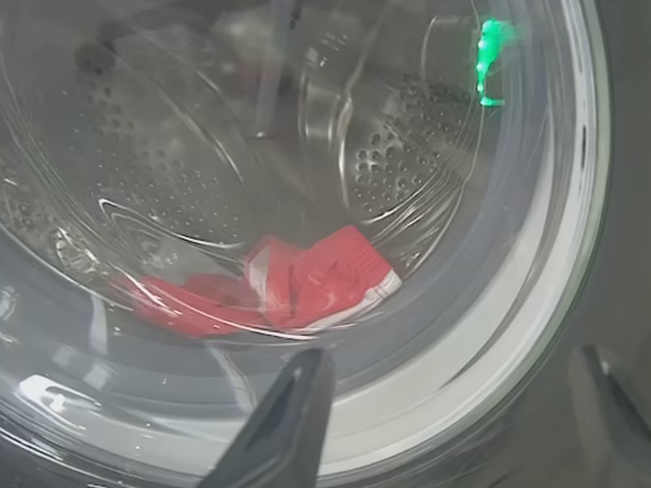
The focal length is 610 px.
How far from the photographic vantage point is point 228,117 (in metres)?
0.360

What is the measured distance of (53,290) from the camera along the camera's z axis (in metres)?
0.365

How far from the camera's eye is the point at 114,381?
340 millimetres

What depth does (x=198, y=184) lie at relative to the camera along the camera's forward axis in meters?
0.376

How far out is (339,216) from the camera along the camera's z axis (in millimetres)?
378

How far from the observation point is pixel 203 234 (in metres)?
0.387

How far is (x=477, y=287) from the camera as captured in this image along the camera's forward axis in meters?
0.320
